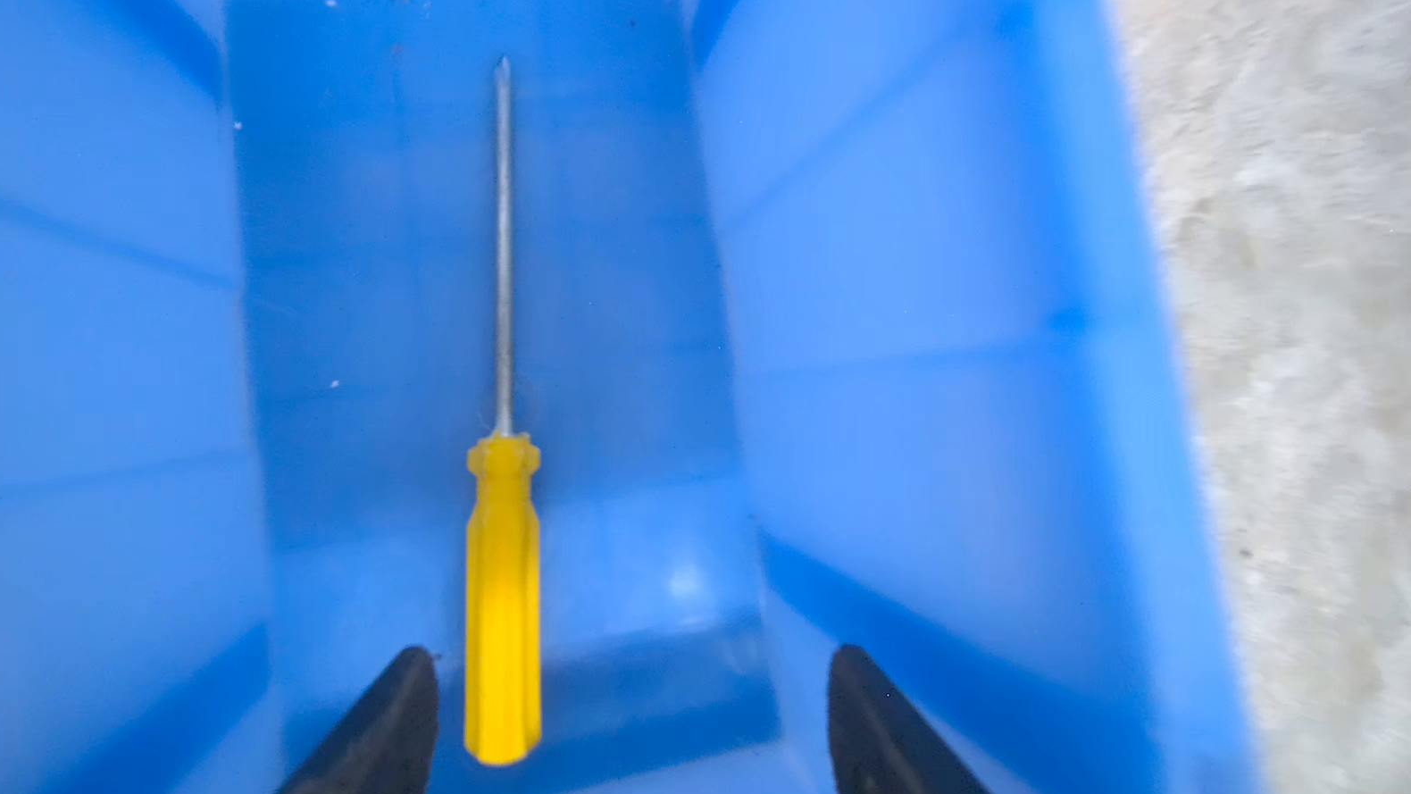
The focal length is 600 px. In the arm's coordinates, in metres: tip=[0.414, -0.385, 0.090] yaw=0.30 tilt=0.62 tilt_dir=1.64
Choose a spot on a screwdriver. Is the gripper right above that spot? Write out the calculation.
Screwdriver: pixel (500, 731)
Going straight down, the gripper lands at: (599, 561)
Offset right in the image ≈ -0.024 m
Offset up in the image ≈ -0.030 m
Image right, in the arm's axes = (cos(yaw), sin(yaw)) = (cos(0.30), sin(0.30)) = (0.955, 0.296)
Image up, in the arm's axes = (-sin(yaw), cos(yaw)) = (-0.296, 0.955)
Move = offset right × image right + offset up × image up = -0.024 × (0.955, 0.296) + (-0.030) × (-0.296, 0.955) = (-0.014, -0.036) m
Target = tip + move = (0.414, -0.385) + (-0.014, -0.036) = (0.400, -0.421) m
Length of the move = √((-0.014)² + (-0.036)²) = 0.039 m
Lined up (within 0.02 m)? 0.039 ≥ 0.02, so no
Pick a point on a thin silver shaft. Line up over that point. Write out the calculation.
Thin silver shaft: pixel (500, 77)
Going straight down, the gripper lands at: (599, 561)
Offset right in the image ≈ -0.029 m
Offset up in the image ≈ 0.123 m
Image right, in the arm's axes = (cos(yaw), sin(yaw)) = (cos(0.30), sin(0.30)) = (0.955, 0.296)
Image up, in the arm's axes = (-sin(yaw), cos(yaw)) = (-0.296, 0.955)
Move = offset right × image right + offset up × image up = -0.029 × (0.955, 0.296) + 0.123 × (-0.296, 0.955) = (-0.064, 0.109) m
Target = tip + move = (0.414, -0.385) + (-0.064, 0.109) = (0.350, -0.276) m
Length of the move = √((-0.064)² + 0.109²) = 0.126 m
Lined up already (within 0.02 m)? 0.126 ≥ 0.02, so no
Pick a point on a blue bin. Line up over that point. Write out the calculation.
Blue bin: pixel (155, 17)
Going straight down, the gripper lands at: (599, 561)
Offset right in the image ≈ -0.101 m
Offset up in the image ≈ 0.118 m
Image right, in the arm's axes = (cos(yaw), sin(yaw)) = (cos(0.30), sin(0.30)) = (0.955, 0.296)
Image up, in the arm's axes = (-sin(yaw), cos(yaw)) = (-0.296, 0.955)
Move = offset right × image right + offset up × image up = -0.101 × (0.955, 0.296) + 0.118 × (-0.296, 0.955) = (-0.131, 0.083) m
Target = tip + move = (0.414, -0.385) + (-0.131, 0.083) = (0.283, -0.302) m
Length of the move = √((-0.131)² + 0.083²) = 0.155 m
Lined up already (within 0.02 m)? 0.155 ≥ 0.02, so no
